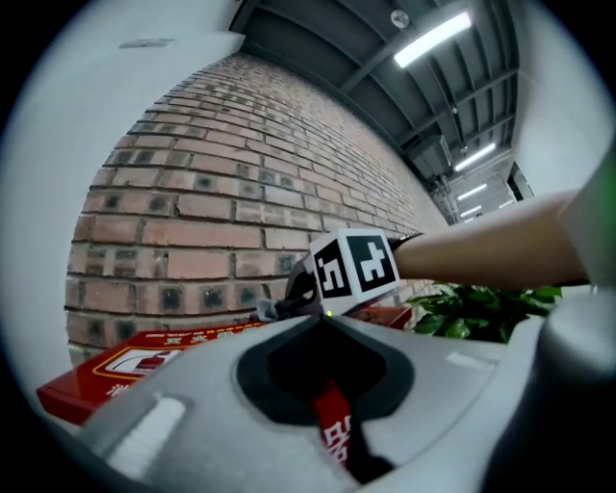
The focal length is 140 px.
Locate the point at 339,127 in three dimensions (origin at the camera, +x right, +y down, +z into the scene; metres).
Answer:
(0.193, -0.823, 0.850)

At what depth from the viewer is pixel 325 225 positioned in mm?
437

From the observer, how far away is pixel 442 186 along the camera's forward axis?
2.62m

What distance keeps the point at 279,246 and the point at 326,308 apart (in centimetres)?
21.1

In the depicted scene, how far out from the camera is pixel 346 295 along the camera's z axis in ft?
0.38

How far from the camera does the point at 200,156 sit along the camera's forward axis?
0.900 ft

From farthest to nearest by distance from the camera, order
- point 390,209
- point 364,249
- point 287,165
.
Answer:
point 390,209, point 287,165, point 364,249

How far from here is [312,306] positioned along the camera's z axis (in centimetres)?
20.9

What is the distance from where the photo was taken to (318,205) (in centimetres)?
44.5

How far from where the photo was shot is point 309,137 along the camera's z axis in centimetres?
56.9

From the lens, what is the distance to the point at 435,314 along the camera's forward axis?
441 millimetres

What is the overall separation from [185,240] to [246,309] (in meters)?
0.17

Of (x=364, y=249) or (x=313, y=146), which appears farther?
(x=313, y=146)

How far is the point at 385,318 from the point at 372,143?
1570mm

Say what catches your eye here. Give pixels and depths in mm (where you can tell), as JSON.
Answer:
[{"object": "brick wall", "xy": [222, 193], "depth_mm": 286}, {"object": "green plant", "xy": [473, 317]}, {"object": "cloth", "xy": [268, 311], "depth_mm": 233}]

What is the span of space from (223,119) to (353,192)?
0.57m

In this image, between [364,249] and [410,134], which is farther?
[410,134]

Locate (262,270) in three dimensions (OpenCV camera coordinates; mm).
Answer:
(-101, 52, 288)
